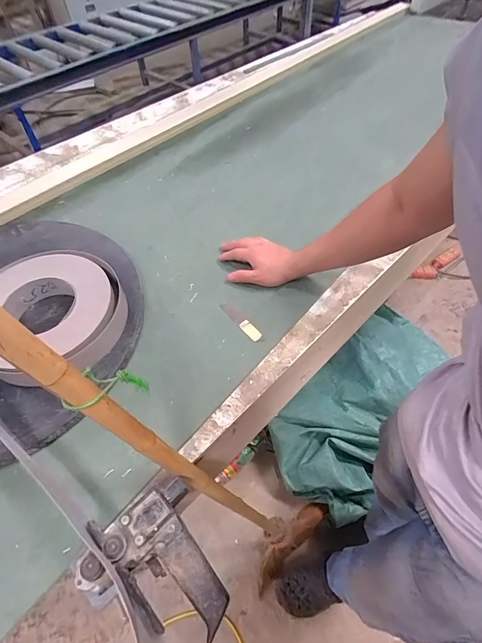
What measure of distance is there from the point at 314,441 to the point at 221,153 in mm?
860

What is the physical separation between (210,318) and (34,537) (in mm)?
378

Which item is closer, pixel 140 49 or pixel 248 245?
pixel 248 245

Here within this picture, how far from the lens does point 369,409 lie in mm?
1047

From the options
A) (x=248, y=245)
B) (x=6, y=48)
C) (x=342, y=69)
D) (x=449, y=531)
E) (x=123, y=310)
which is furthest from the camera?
(x=6, y=48)

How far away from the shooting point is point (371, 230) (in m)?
0.477

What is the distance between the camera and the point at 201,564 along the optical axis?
14.81 inches

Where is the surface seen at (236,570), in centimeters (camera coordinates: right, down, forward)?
(-1.4, 72.6, 101.5)

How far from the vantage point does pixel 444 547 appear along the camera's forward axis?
0.443m

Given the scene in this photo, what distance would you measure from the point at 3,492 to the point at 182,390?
260mm

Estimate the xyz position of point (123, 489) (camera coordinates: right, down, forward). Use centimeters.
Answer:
(-15.1, 21.7, 45.0)

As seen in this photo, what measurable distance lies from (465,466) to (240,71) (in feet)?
4.240

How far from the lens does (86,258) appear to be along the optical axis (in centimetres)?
59.3

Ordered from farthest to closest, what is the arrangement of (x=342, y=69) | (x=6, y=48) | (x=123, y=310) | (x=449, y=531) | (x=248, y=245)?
(x=6, y=48) > (x=342, y=69) > (x=248, y=245) > (x=123, y=310) > (x=449, y=531)

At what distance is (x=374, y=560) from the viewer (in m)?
0.612

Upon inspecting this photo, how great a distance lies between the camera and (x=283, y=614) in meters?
0.954

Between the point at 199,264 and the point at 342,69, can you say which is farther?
the point at 342,69

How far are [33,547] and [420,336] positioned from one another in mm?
1194

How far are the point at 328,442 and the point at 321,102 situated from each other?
1.008 m

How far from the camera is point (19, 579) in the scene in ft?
1.325

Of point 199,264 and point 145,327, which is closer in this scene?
point 145,327

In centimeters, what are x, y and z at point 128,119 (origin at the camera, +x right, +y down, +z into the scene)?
(-32.1, -57.4, 99.3)

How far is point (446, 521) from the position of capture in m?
0.418
